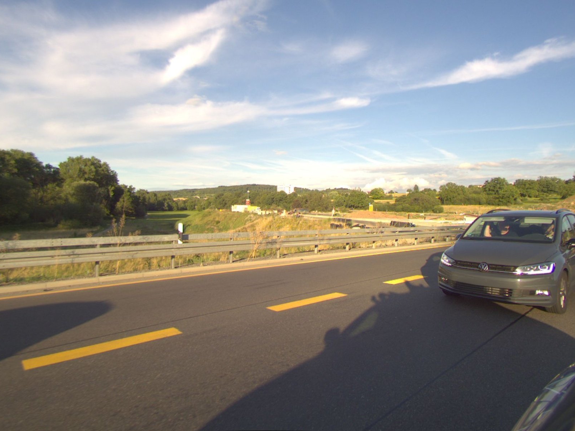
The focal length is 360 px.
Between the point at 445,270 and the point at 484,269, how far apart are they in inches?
27.5

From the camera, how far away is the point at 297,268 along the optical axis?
394 inches

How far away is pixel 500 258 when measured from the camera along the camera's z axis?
589 cm

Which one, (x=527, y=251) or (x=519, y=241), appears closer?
(x=527, y=251)

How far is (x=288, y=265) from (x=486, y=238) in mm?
5337

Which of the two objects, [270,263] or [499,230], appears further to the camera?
[270,263]

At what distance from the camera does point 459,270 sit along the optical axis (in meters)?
6.20

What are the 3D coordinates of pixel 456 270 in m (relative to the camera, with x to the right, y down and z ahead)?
(2.88, 0.89, 6.26)

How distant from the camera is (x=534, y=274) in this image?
18.1 feet

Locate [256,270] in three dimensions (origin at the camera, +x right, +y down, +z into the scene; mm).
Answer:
(-838, 1418, 9655)

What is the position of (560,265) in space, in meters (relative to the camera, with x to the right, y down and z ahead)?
(4.08, 0.71, 5.56)

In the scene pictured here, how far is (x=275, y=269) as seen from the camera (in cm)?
965

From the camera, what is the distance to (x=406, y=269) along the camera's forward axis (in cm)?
1011

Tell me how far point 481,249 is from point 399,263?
16.9 ft

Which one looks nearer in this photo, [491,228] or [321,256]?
[491,228]

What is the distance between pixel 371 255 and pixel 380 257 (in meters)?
0.68

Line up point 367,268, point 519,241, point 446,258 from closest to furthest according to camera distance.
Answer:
1. point 519,241
2. point 446,258
3. point 367,268

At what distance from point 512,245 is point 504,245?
0.11 meters

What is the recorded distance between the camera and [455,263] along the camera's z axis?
6.40 m

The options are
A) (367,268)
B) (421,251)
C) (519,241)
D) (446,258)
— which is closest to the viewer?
(519,241)

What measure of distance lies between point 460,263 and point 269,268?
16.7 feet

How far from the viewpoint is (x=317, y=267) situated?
33.2 feet

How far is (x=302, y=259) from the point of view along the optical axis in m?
12.0
